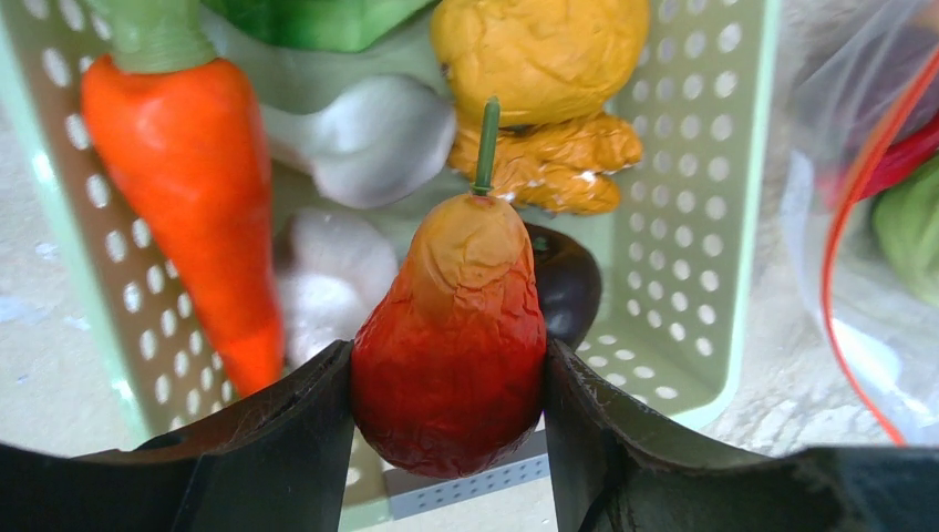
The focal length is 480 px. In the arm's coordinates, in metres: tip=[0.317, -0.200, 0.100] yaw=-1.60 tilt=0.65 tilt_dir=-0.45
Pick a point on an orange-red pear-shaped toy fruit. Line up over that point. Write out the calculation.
Orange-red pear-shaped toy fruit: at (451, 340)
Spot straight below the gripper: (452, 348)
Gap right in the image ≈ -0.007 m
Gap up in the image ≈ 0.016 m
Image right, in the arm's axes = (cos(yaw), sin(yaw)) = (cos(-1.60), sin(-1.60)) = (-0.029, -1.000)
Image up, in the arm's axes = (-sin(yaw), cos(yaw)) = (1.000, -0.029)
Move = gap right * image right + gap up * image up = -0.007 * (-0.029, -1.000) + 0.016 * (1.000, -0.029) = (0.016, 0.007) m
Goal = tip + move = (0.317, -0.200) + (0.016, 0.007) = (0.333, -0.193) m
Distance to move = sqrt(0.016^2 + 0.007^2) = 0.017 m
Already lined up (within 0.02 m)? 0.017 < 0.02, so yes
